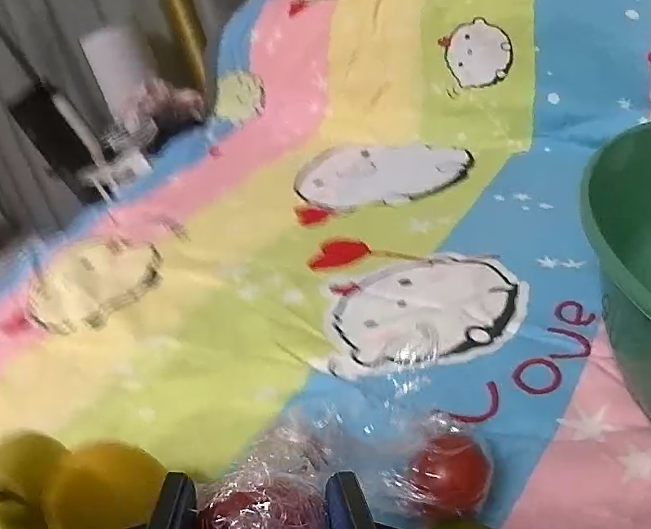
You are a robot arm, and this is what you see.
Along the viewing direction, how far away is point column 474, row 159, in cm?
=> 44 cm
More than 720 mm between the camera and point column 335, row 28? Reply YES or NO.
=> NO
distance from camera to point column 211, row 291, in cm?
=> 35 cm
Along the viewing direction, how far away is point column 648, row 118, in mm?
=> 382 mm
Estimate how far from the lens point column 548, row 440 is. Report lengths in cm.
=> 18 cm
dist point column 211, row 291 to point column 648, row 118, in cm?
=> 42 cm
